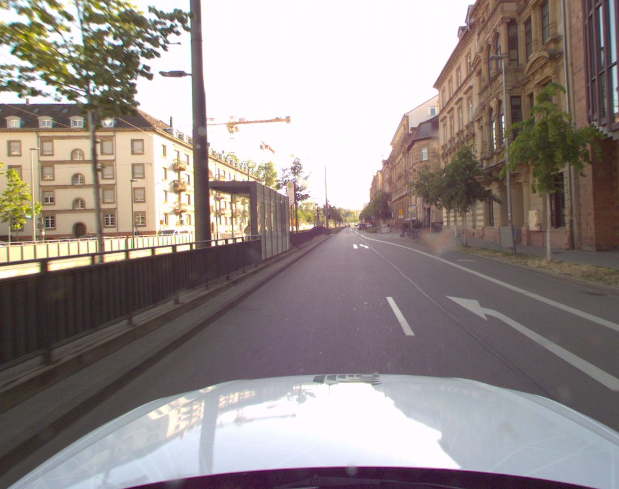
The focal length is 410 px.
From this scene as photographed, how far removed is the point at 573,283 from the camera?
399 inches

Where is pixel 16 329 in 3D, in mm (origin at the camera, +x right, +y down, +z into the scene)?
(-2447, 697, 3693)

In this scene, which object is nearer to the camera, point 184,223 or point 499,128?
point 499,128

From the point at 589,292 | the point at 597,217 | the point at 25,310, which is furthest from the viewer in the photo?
the point at 597,217

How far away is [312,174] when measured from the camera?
85.1ft

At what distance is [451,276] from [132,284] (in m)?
9.04

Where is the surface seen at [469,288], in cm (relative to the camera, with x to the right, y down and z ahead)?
(387, 103, 953)

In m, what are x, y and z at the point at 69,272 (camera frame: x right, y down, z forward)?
(-2.40, 0.27, 4.33)

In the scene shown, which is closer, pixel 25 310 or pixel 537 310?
pixel 25 310

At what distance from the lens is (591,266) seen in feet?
37.8

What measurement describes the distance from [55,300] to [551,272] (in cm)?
1199

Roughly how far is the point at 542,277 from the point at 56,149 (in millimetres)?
59646

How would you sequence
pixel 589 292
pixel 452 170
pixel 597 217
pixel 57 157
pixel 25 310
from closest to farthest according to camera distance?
pixel 25 310 → pixel 589 292 → pixel 597 217 → pixel 452 170 → pixel 57 157

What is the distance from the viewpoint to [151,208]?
54.9 metres

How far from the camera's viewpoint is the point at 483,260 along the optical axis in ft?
54.5

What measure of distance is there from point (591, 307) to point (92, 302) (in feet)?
26.1

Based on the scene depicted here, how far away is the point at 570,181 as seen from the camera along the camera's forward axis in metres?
16.8

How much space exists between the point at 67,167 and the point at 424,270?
2175 inches

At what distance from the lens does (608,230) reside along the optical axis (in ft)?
50.8

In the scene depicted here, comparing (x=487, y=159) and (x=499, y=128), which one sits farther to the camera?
(x=487, y=159)

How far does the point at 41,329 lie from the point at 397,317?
4777 mm

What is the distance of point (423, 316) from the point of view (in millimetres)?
6693

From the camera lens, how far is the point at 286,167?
85.7 feet
